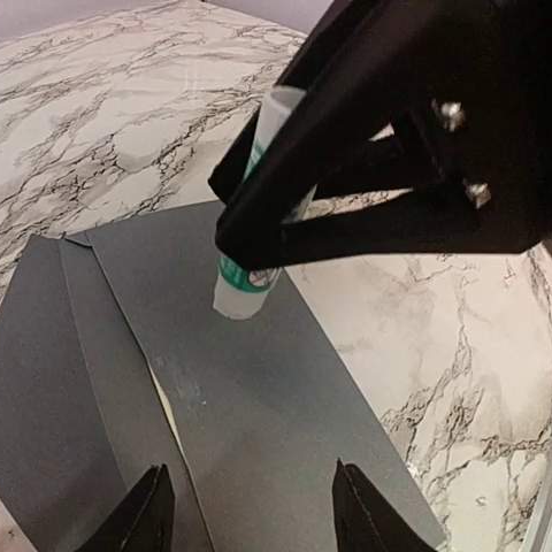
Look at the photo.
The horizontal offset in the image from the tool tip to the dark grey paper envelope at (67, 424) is 8cm left.
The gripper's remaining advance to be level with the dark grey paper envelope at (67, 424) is 4cm.
